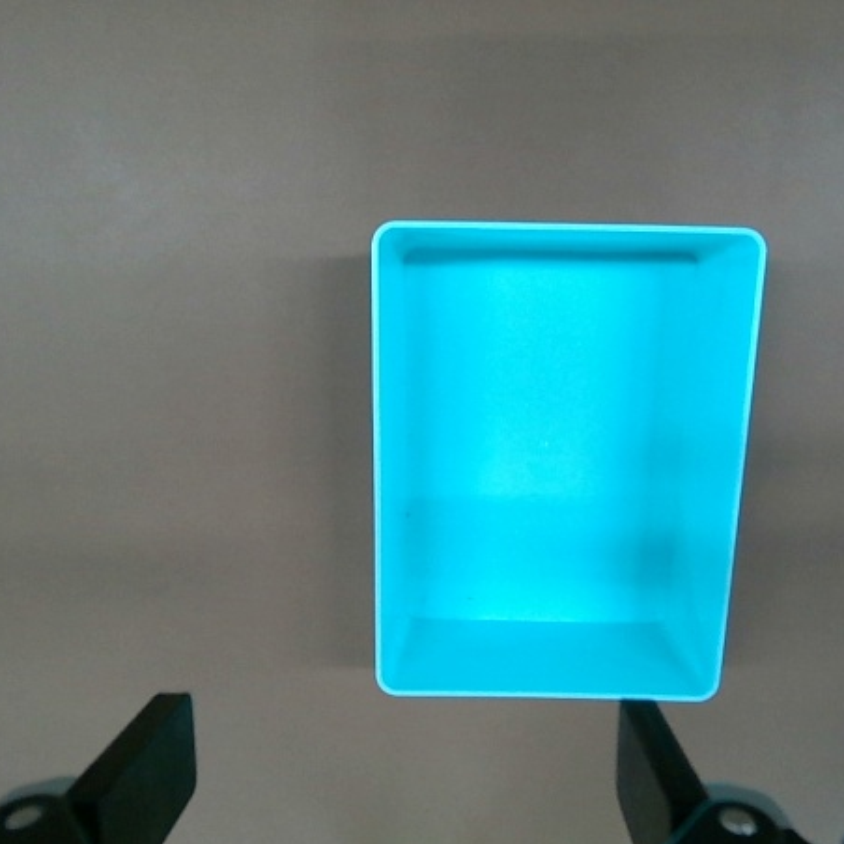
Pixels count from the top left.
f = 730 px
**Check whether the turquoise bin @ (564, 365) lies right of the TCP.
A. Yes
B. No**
A

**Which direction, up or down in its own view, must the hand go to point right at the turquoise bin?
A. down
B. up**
B

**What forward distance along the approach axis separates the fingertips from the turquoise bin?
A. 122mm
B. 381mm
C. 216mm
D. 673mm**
B

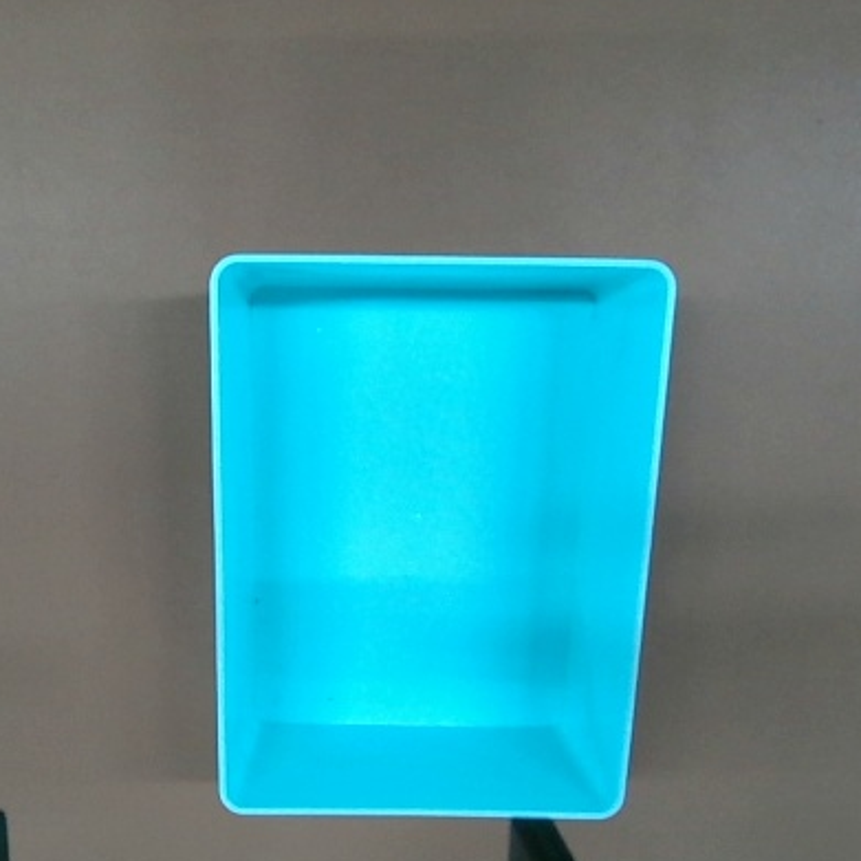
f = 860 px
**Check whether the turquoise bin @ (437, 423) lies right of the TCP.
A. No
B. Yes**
B

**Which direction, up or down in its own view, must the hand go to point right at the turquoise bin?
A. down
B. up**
B

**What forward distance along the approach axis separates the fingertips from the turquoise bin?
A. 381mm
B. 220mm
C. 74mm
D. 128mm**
A

